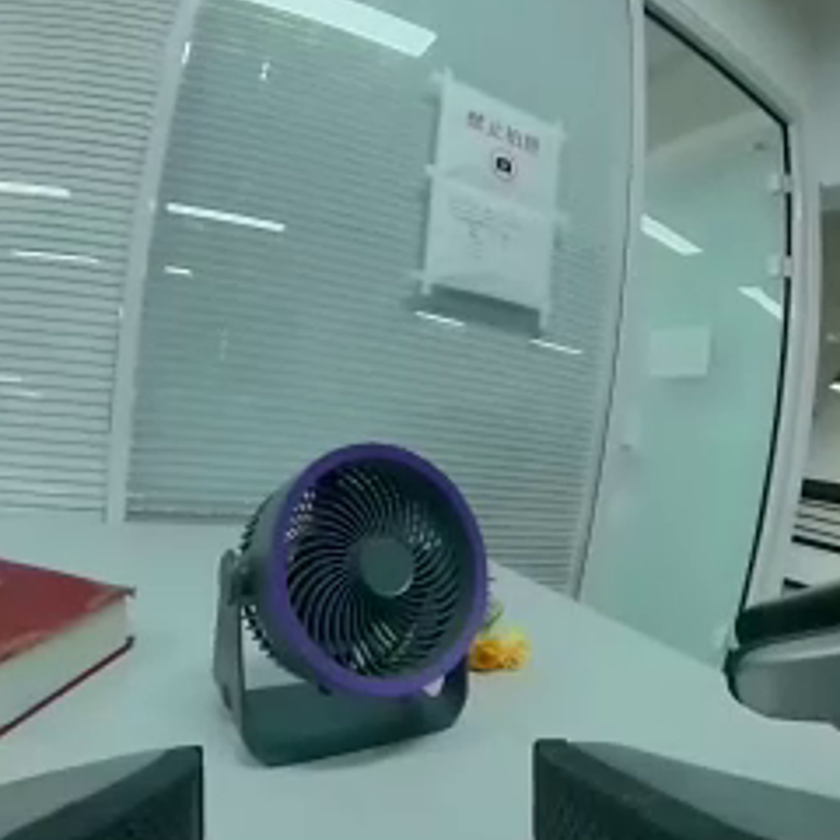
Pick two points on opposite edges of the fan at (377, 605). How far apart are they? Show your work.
Actual size ≈ 17.0 cm
Edge pixels: (218, 605), (484, 605)
Size in the image = 484 − 218 = 266 px
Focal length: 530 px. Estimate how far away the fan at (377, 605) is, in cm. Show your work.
Distance from the camera = focal length × actual size ÷ size in the image = 530 × 17.0 ÷ 266 = 33.9 cm
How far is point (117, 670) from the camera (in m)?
0.380
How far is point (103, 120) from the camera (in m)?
0.747
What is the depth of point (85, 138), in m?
0.743
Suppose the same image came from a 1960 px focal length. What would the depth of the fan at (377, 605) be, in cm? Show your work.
Distance from the camera = focal length × actual size ÷ size in the image = 1960 × 17.0 ÷ 266 = 125.3 cm
